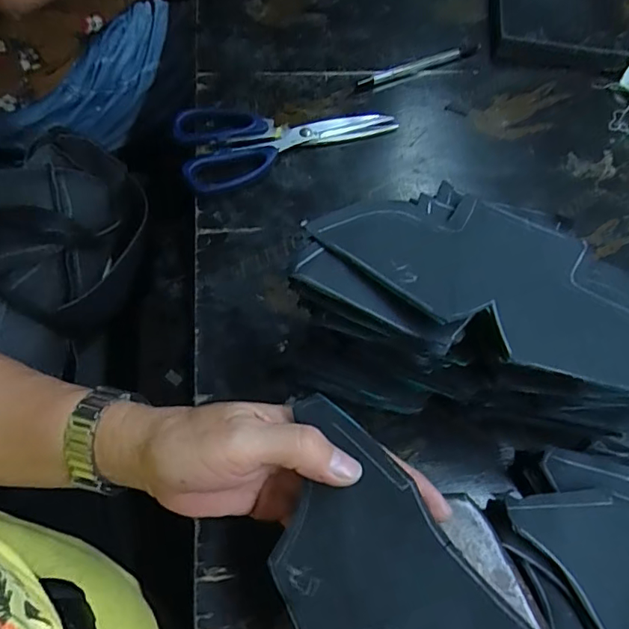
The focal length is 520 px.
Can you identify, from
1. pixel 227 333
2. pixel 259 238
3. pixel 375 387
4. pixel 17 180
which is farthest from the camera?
pixel 17 180

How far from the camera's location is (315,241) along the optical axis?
0.873ft

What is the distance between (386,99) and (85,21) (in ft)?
1.176

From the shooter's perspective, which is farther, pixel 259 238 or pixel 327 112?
pixel 327 112

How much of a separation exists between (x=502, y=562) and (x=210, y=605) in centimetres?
16.2

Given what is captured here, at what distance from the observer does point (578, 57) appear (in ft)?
1.611

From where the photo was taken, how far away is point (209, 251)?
391 millimetres

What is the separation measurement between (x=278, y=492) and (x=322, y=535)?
38 millimetres

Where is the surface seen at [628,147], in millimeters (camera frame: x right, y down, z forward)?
(277, -147, 459)

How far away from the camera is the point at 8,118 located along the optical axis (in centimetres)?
62.1

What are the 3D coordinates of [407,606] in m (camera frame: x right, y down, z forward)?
(0.042, 0.131, 0.231)

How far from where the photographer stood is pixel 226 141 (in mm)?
440

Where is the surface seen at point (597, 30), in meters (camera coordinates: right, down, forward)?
(0.267, -0.268, 0.492)

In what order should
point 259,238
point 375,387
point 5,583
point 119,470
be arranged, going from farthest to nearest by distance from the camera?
point 259,238
point 375,387
point 119,470
point 5,583

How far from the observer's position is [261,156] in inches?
16.82

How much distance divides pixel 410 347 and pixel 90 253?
0.319 meters

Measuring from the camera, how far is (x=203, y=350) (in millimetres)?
352

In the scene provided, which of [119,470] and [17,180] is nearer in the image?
[119,470]

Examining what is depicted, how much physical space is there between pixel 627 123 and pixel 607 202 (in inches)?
3.58

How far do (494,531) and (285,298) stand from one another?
0.661 feet

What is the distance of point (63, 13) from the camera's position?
1.886ft

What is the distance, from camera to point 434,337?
251 mm

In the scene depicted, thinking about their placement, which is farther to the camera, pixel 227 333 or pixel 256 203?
pixel 256 203
